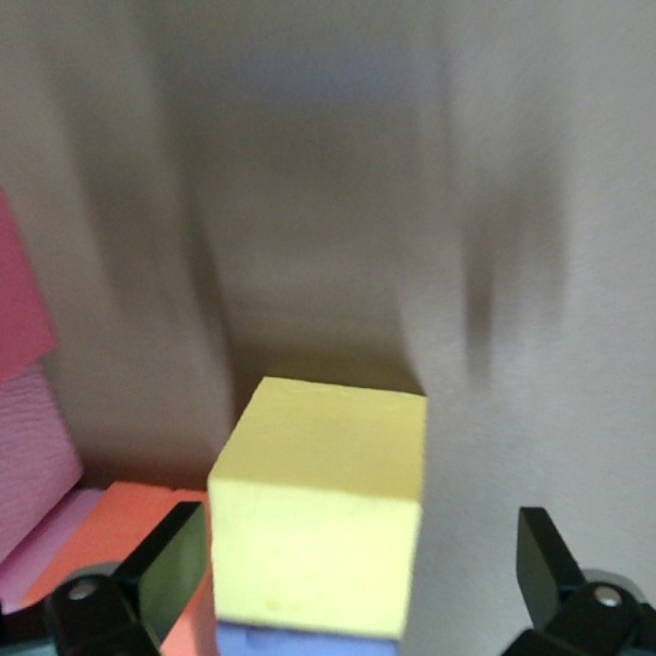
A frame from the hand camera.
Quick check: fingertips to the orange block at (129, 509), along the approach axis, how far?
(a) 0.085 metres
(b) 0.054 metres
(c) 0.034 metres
b
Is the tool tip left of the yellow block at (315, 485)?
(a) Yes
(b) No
b
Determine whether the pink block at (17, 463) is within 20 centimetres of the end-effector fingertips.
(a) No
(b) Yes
b
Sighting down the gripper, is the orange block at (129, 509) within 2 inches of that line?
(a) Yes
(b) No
b
